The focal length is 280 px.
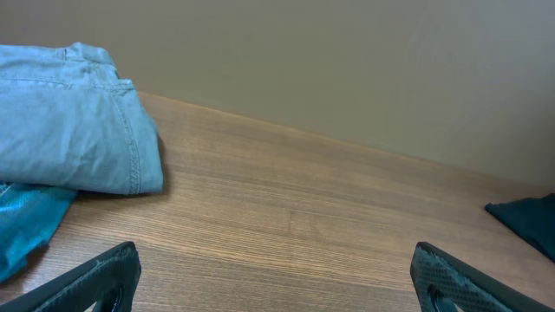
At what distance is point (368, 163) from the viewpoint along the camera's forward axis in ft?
1.92

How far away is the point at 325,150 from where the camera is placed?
579 millimetres

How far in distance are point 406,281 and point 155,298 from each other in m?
0.28

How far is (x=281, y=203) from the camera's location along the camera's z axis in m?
0.39

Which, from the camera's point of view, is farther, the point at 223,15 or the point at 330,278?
the point at 223,15

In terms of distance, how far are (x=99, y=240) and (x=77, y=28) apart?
44.4 cm

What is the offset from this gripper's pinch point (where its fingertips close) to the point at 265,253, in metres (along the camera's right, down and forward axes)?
(-0.013, 0.074, 0.218)

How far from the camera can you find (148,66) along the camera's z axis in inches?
21.70

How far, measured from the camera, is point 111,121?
31.3 cm

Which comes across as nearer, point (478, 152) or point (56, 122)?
point (56, 122)

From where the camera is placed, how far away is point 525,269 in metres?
0.42

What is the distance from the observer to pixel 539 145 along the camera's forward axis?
674 millimetres

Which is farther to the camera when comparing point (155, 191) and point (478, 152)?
point (478, 152)

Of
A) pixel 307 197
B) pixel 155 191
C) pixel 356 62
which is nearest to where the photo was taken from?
pixel 155 191

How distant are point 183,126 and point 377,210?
35.8cm

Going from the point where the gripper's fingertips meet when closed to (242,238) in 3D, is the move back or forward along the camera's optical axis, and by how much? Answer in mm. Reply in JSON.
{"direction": "forward", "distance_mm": 227}

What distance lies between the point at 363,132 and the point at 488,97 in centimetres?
27.4

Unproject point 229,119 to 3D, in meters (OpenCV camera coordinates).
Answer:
(-0.101, -0.077, 0.579)

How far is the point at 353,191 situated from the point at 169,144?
1.012ft

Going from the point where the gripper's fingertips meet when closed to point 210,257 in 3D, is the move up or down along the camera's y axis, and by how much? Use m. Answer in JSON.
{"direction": "down", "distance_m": 0.070}

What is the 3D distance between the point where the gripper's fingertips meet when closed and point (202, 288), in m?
0.20

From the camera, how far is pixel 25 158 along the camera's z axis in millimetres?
242

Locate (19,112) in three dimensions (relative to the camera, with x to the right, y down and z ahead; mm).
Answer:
(-238, -41, 256)

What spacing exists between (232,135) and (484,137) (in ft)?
1.92

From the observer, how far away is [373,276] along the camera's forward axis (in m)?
0.33

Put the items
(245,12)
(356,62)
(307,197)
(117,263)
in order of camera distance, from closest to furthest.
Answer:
(117,263) → (307,197) → (245,12) → (356,62)

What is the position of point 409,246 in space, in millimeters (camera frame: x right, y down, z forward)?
(183, 126, 391)
